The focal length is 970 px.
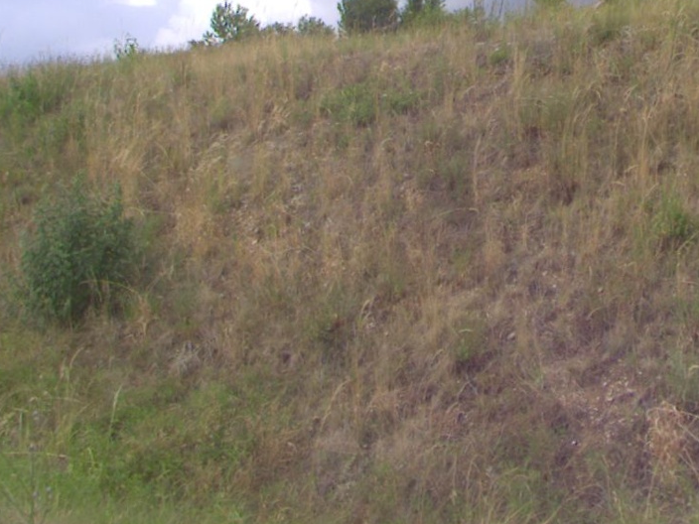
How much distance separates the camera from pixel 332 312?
7613 mm

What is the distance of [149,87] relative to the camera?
12934 millimetres

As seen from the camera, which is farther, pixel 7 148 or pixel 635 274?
pixel 7 148

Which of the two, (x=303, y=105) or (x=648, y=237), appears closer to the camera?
(x=648, y=237)

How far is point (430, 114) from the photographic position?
924 cm

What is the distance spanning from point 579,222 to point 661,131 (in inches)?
45.0

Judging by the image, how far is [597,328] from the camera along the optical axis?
6342 mm

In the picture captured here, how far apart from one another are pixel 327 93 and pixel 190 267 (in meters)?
3.00

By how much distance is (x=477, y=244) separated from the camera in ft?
24.6

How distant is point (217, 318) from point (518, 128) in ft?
10.0

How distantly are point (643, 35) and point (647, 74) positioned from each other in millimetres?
788

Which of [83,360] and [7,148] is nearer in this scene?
[83,360]

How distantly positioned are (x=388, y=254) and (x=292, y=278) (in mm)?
864

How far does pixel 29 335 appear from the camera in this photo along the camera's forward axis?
345 inches

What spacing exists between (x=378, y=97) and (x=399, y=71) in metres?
0.76

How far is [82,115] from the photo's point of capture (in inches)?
515

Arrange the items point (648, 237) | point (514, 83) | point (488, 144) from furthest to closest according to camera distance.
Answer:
point (514, 83) → point (488, 144) → point (648, 237)

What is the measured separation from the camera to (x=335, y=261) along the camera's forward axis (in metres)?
8.05

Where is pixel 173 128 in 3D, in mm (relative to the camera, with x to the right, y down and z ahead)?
(-2088, -1568, 12022)

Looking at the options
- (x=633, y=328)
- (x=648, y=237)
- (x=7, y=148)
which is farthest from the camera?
(x=7, y=148)

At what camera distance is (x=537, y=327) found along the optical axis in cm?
661

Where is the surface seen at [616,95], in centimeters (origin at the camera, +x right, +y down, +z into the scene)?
(239, -142, 847)

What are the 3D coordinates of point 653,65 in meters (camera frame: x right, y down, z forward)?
(2.79, -1.72, 8.55)
